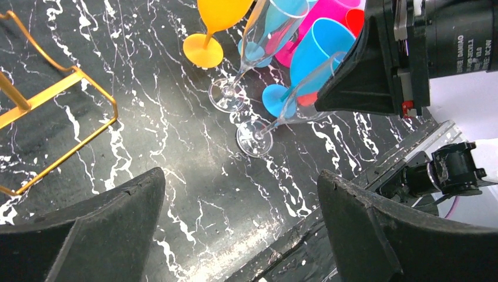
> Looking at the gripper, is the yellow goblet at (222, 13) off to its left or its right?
My answer: left.
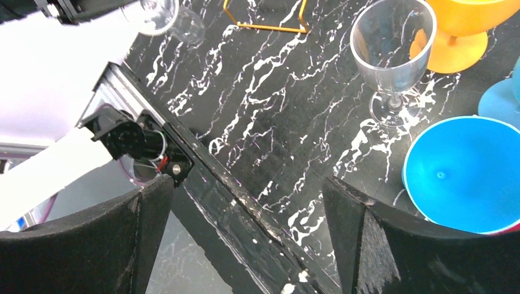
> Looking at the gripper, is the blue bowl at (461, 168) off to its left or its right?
My answer: right.
